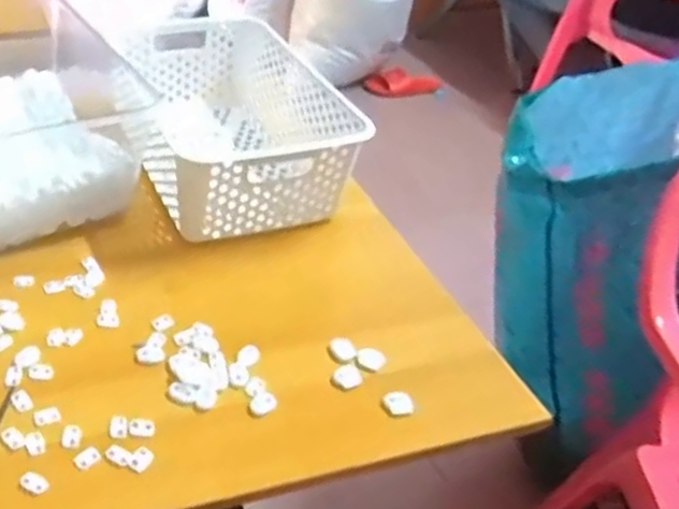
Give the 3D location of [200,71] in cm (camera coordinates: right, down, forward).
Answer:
(-17.5, -23.1, 91.8)

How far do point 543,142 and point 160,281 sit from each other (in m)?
0.574

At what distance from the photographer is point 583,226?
0.897 m

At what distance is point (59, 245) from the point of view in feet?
2.278

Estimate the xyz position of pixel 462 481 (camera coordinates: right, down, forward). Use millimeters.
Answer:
(155, 306, 1113)

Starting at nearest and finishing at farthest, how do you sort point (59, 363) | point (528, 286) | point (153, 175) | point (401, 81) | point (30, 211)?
point (59, 363), point (30, 211), point (153, 175), point (528, 286), point (401, 81)

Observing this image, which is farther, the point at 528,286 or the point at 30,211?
the point at 528,286

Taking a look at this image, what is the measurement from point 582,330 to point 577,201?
0.186 metres

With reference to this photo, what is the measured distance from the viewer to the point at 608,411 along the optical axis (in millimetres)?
1044

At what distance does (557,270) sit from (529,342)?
139 mm

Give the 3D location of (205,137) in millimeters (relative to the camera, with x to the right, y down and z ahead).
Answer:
(-162, -141, 886)

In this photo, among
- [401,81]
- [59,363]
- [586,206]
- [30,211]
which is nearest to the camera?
[59,363]

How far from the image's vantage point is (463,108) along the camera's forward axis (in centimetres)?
213.4

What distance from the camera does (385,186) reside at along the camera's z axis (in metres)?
2.241

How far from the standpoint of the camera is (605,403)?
1040 millimetres

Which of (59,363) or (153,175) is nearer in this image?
(59,363)

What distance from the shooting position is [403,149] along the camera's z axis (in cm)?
221.2

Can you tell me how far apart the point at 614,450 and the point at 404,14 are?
1.315 meters

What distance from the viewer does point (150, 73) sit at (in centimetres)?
88.6

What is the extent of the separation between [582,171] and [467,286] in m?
1.150

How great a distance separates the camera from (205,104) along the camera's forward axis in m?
0.937

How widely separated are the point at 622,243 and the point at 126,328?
55.6cm

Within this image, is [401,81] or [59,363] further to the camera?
[401,81]
